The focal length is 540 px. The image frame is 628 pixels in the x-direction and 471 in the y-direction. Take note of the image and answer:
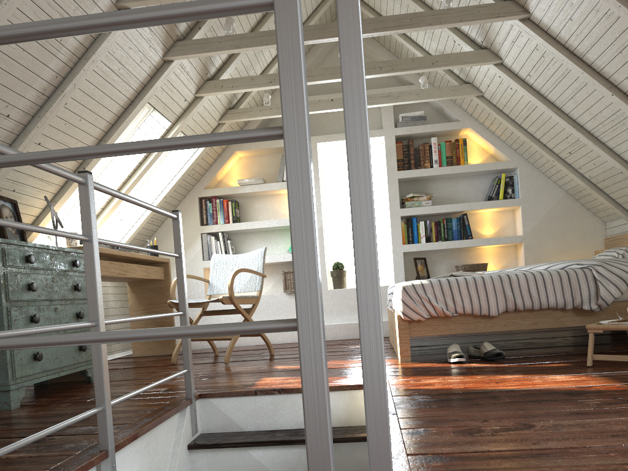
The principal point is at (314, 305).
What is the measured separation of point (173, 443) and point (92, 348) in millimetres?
780

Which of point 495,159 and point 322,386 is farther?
point 495,159

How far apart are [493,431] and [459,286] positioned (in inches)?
60.2

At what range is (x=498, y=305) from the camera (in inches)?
114

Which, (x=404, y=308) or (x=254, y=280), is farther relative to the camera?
(x=254, y=280)

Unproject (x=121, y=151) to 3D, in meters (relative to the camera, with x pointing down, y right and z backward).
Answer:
(-0.20, -0.25, -0.71)

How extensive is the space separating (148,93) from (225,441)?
219 centimetres

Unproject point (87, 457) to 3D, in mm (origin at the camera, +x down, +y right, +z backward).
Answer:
(429, -639, -1521)

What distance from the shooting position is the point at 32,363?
2554mm

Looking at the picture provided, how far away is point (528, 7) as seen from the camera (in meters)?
2.95

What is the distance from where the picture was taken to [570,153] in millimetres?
4014

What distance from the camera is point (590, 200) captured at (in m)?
4.44

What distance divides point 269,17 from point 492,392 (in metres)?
3.08

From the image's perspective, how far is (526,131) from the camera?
13.8ft

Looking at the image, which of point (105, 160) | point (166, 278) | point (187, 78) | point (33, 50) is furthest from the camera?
point (166, 278)

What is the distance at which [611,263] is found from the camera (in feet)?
9.38

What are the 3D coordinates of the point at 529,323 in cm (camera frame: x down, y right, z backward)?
(10, 118, -296)

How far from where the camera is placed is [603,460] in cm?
120

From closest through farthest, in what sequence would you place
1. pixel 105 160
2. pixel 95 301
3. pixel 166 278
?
pixel 95 301 → pixel 105 160 → pixel 166 278

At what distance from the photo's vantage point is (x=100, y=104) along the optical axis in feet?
10.0

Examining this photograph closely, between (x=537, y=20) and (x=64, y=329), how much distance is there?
2961mm

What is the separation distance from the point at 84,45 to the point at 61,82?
8.5 inches

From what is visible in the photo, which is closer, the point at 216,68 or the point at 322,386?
the point at 322,386
